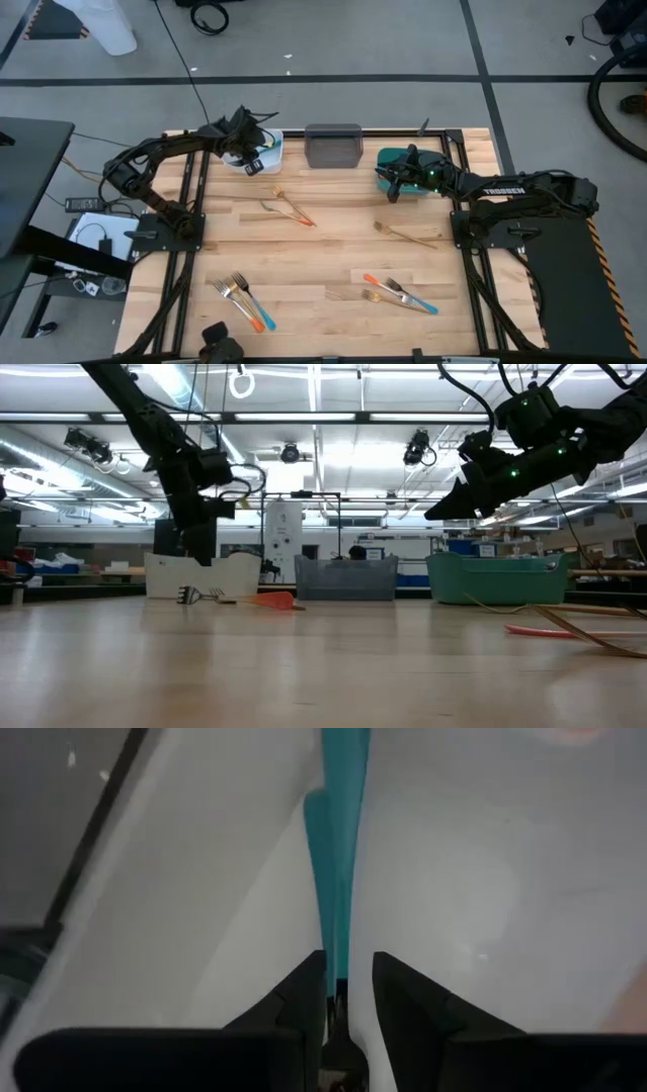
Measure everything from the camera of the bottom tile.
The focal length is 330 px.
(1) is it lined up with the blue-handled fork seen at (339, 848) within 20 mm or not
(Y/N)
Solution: N
